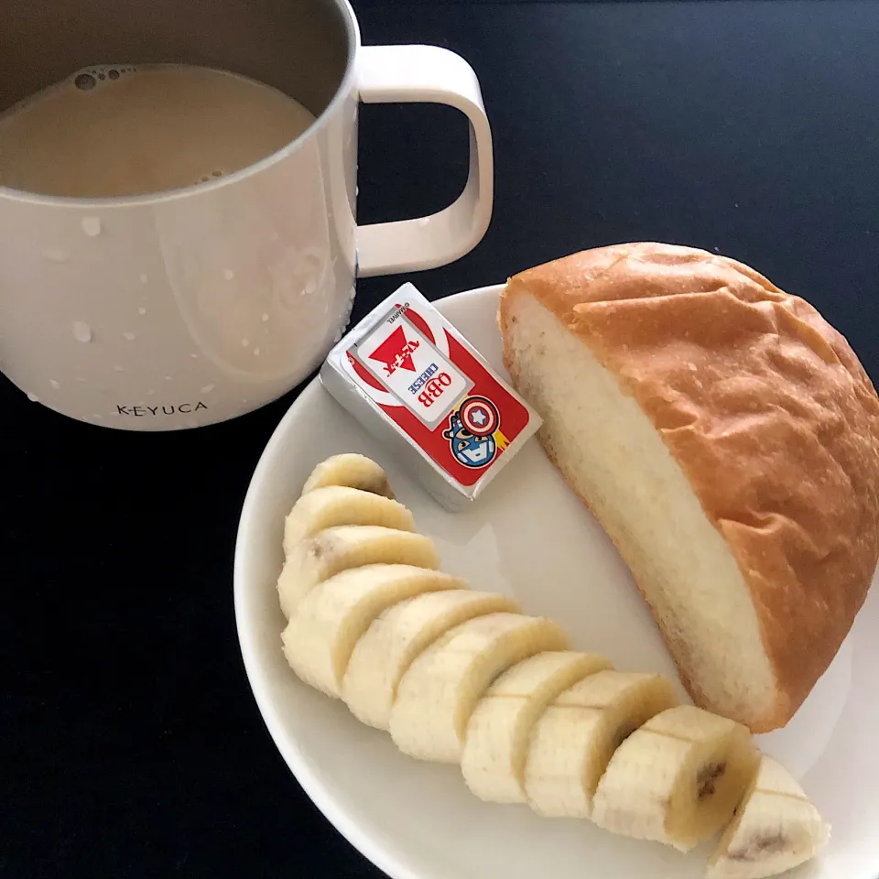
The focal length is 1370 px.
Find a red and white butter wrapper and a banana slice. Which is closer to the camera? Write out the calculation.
Red and white butter wrapper: at (428, 397), depth: about 29.9 cm
Banana slice: at (462, 679), depth: about 25.2 cm
Depths: 25.2 < 29.9
Closer to the camera: banana slice
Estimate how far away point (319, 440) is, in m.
0.298
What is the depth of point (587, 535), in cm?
30.5
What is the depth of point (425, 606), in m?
0.261
